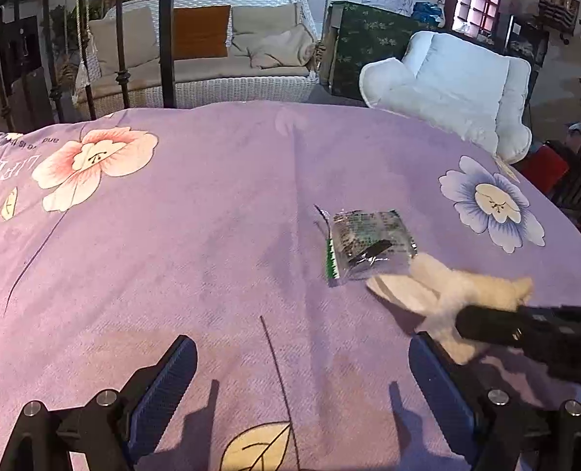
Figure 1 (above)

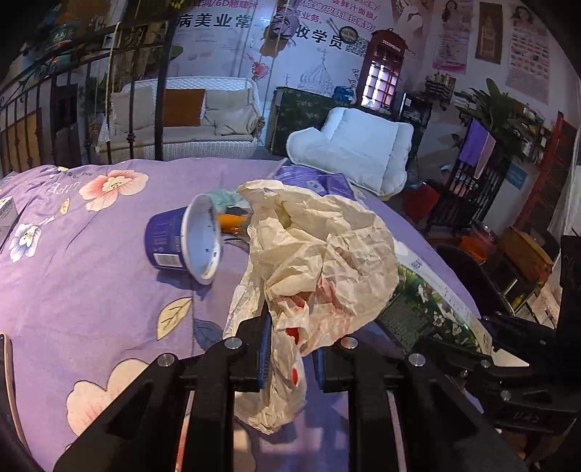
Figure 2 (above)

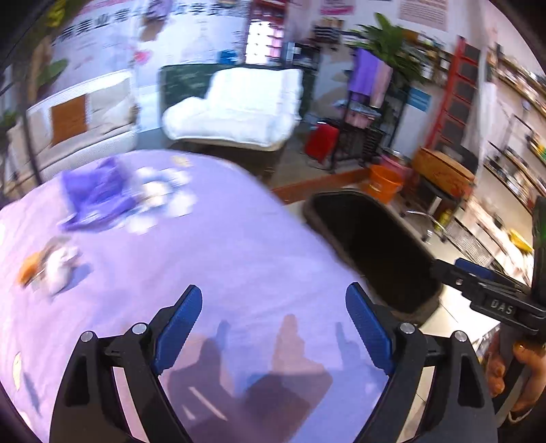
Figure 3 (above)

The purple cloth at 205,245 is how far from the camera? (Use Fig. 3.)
Around 0.220 m.

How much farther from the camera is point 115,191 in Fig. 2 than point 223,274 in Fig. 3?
0.102 m.

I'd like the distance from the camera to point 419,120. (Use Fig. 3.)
Around 1.497 m.

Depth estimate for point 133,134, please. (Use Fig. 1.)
Around 0.296 m.

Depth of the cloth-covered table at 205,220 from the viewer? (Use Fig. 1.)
Around 0.217 m.

